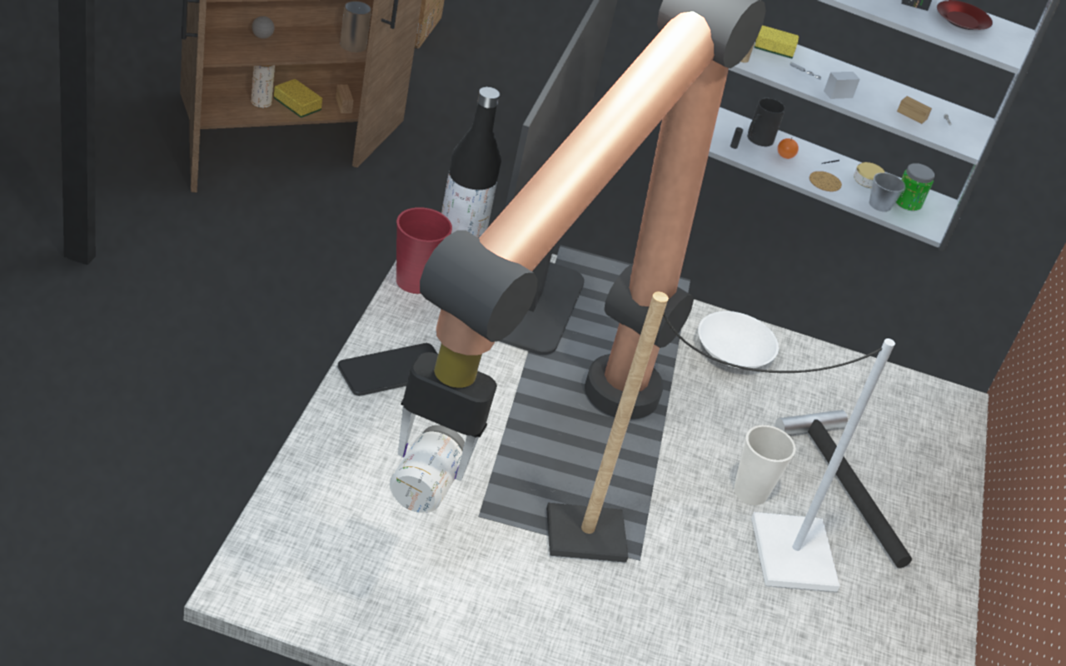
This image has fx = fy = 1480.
In the real scene, the jar @ x=427, y=469 and the bottle @ x=474, y=171 are separated by 0.67 m, point to point.
Comparing how far the cup @ x=762, y=463 and the jar @ x=427, y=469 are from the camera, the nearer is the jar.
The picture puts the surface at x=599, y=302 at a depth of 2.36 m.
The phone @ x=381, y=369 sits 2.14 m from the camera.
